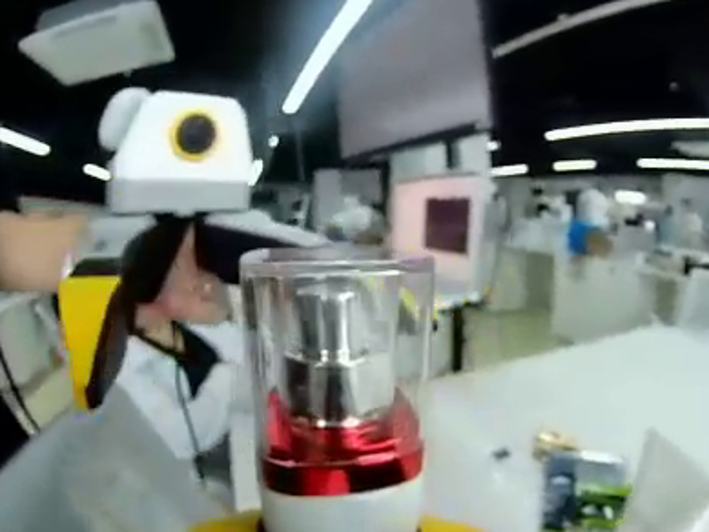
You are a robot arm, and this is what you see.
The z-distance from the camera to the point at (507,181) is 480.1 cm.
The photo places the point at (236,113) at a depth of 18.8 cm.
For the point at (336,492) versus the point at (112,472), the deeper object is the point at (112,472).
As the crow flies, the point at (236,113) to the point at (387,126) is 68.3 cm.
